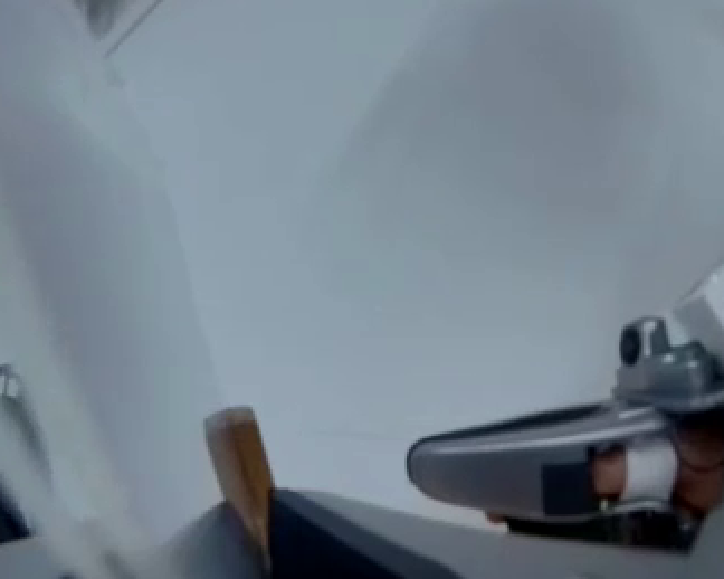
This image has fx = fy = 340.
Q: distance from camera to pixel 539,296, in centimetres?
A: About 35.2 centimetres.
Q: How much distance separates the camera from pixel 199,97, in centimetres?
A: 58.2 centimetres or so.
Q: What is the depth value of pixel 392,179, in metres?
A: 0.424 metres from the camera.
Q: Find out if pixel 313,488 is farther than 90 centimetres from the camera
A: No
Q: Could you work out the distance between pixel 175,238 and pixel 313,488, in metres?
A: Best guess: 0.491 metres.
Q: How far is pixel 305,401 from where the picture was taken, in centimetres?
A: The camera is 42.9 centimetres from pixel 305,401.
